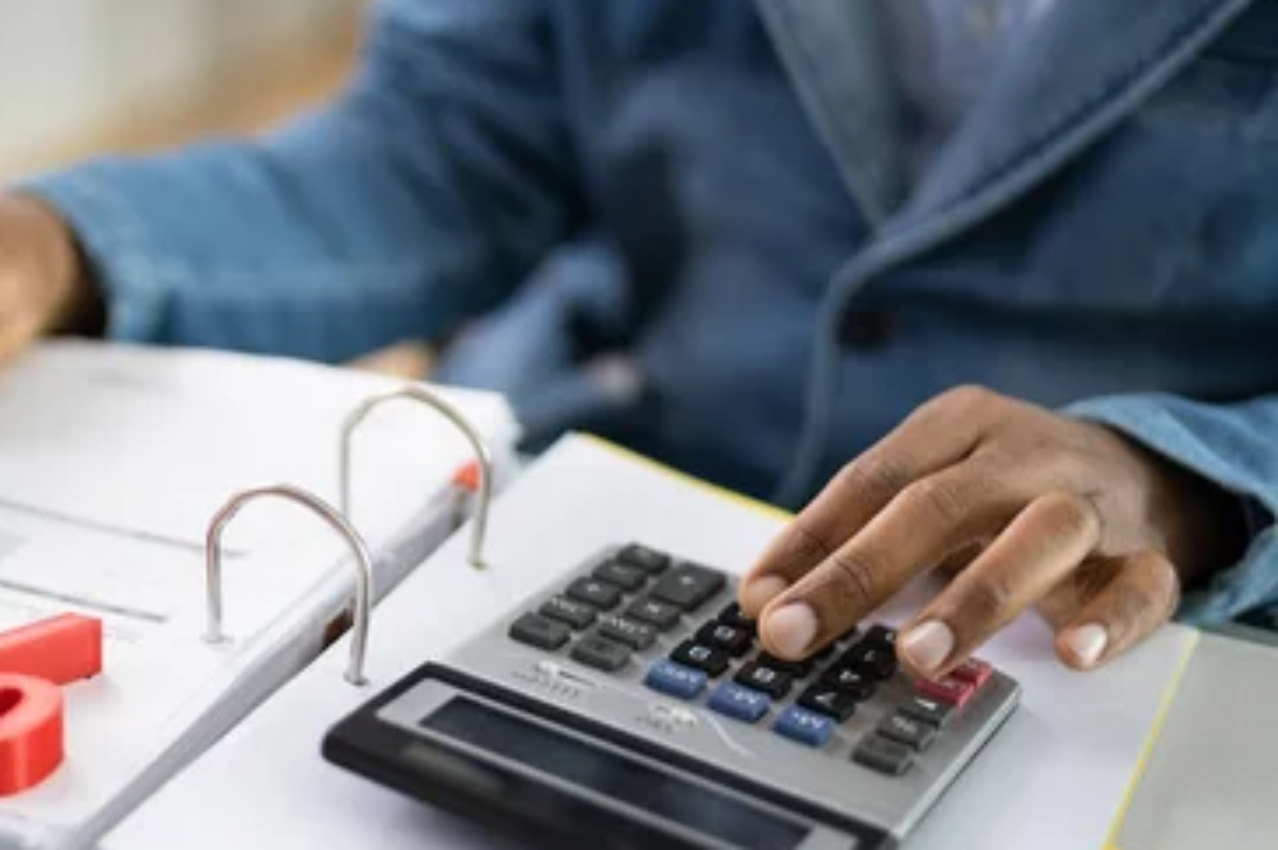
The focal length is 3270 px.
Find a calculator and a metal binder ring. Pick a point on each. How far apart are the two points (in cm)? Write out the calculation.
Calculator: pixel (681, 739), depth ~ 85.3 cm
Metal binder ring: pixel (341, 529), depth ~ 88.2 cm
Difference across the image ~ 10.4 cm
Depth difference = 88.2 - 85.3 = 2.9 cm
Total distance = sqrt(difference across the image**2 + depth difference**2) = sqrt(10.4**2 + 2.9**2) = 10.8 cm
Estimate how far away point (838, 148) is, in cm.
119.7
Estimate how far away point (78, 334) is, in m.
1.199
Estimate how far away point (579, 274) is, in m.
1.406
